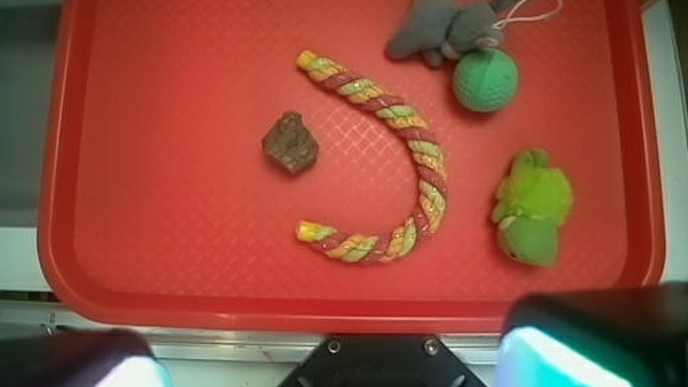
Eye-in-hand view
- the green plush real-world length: 2.7 inches
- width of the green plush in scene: 1.8 inches
